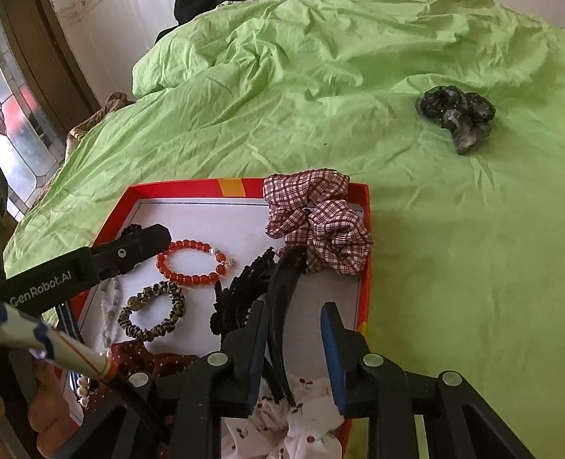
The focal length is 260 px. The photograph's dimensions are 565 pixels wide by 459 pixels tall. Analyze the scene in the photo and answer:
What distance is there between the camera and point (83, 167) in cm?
40.3

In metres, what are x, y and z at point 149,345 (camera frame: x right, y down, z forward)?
(-0.107, 0.090, 0.175)

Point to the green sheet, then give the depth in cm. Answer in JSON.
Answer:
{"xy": [490, 267], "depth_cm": 15.6}

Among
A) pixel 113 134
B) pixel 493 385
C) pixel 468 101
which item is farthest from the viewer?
pixel 113 134

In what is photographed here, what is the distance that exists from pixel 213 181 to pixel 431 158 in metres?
0.22

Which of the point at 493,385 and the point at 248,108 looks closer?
the point at 493,385

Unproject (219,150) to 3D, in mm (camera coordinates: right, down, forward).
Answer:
(-82, -104, 327)

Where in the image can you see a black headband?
[280,287]

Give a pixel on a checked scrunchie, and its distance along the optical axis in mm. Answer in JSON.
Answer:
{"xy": [319, 220], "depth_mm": 177}

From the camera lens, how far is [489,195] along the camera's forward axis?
0.19 m

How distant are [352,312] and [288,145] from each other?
203 millimetres

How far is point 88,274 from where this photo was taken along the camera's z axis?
0.08m

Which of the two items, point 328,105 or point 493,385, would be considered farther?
point 328,105

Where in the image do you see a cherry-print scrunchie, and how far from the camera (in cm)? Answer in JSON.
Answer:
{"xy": [292, 438], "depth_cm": 9.2}

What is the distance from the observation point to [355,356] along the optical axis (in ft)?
0.26

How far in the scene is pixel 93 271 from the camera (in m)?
0.09

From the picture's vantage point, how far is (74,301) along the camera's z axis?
0.20 m

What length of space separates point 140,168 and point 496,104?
526mm

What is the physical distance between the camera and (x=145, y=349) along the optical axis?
15.7 cm

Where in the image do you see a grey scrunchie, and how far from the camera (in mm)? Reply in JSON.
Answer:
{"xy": [456, 116], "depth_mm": 218}

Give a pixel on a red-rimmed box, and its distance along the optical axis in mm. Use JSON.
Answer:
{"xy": [177, 190], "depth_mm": 263}

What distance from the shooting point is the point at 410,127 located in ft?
0.90

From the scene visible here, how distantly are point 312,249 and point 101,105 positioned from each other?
1.18m
